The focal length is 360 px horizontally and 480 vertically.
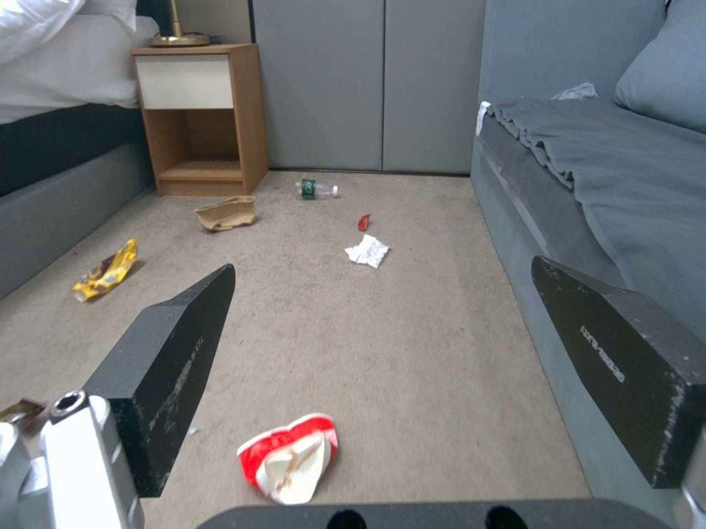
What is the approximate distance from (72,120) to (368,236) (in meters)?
0.990

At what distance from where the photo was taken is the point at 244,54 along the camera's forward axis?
1407mm

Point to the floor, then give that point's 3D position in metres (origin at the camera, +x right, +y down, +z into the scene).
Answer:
[434,330], at (0.185, 0.116, 0.826)

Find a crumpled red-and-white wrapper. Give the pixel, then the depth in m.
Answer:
(290, 456), 0.540 m

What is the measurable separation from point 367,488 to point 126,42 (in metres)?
1.424

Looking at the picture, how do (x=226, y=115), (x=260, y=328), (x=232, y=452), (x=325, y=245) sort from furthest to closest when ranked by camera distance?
1. (x=226, y=115)
2. (x=325, y=245)
3. (x=260, y=328)
4. (x=232, y=452)

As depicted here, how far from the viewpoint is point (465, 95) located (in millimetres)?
1483

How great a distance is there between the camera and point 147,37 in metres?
1.397

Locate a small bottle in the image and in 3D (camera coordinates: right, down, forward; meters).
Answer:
[316,188], at (-0.149, -0.225, 1.416)

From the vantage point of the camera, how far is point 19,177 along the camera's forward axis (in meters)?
0.980

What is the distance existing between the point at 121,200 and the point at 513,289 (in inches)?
54.54

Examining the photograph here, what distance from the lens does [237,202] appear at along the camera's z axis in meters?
1.237

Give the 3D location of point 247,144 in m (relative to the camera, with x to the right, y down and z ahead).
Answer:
(-0.435, -0.366, 1.452)

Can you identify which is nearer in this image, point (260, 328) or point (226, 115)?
point (260, 328)

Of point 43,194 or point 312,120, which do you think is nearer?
point 43,194

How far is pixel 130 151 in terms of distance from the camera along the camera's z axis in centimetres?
138.6

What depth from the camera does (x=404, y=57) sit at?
1.466 metres

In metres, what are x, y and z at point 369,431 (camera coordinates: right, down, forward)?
(0.027, 0.222, 0.629)

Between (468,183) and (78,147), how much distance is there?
4.713 ft

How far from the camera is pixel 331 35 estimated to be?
147.9cm
